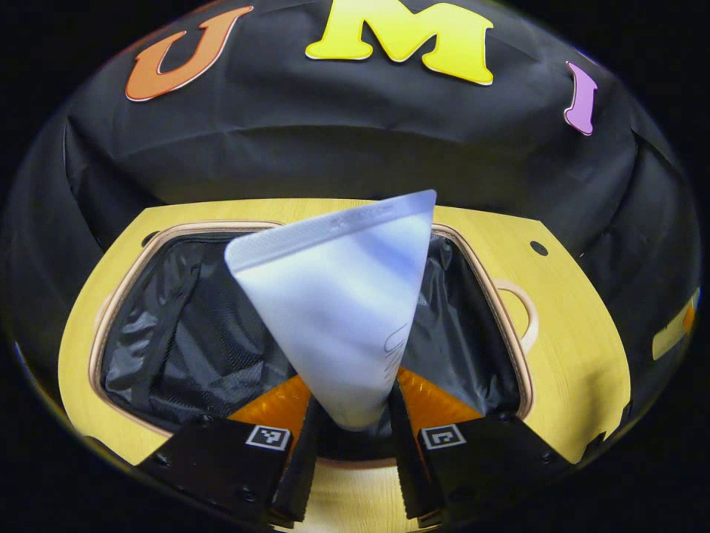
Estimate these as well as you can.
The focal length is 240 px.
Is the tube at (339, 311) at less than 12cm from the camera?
yep
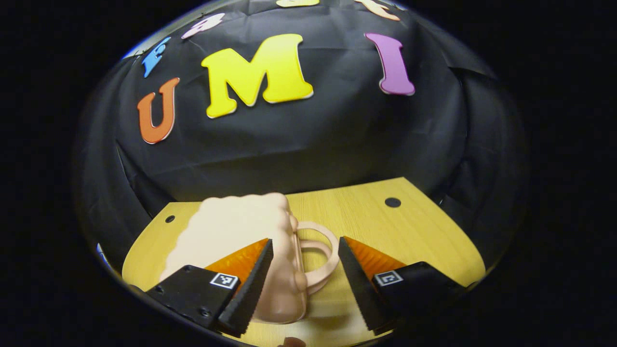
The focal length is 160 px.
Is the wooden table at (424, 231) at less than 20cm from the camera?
nope
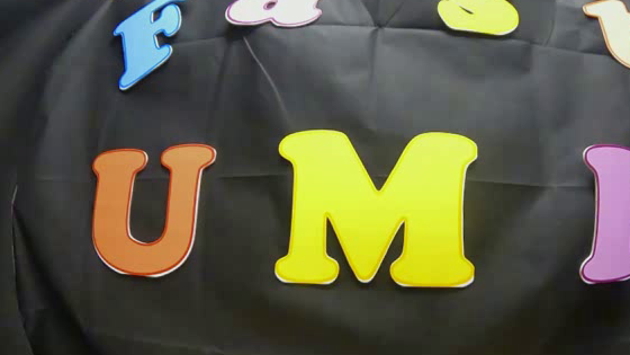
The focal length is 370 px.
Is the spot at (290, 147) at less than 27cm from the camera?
nope
